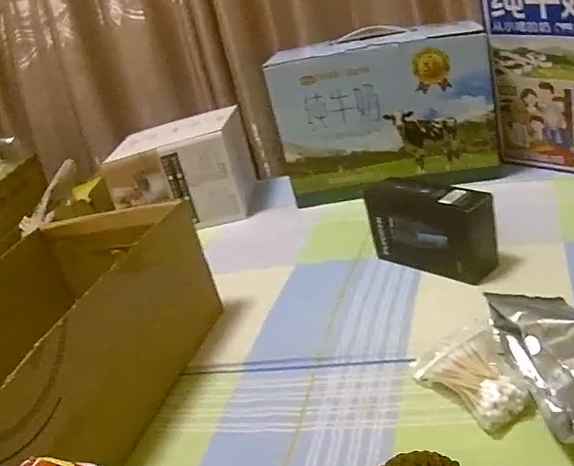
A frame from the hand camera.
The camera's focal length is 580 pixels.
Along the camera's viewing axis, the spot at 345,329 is 19.9 in out.
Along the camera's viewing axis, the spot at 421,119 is 27.4 in out.
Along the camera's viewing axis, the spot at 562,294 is 18.4 in out.
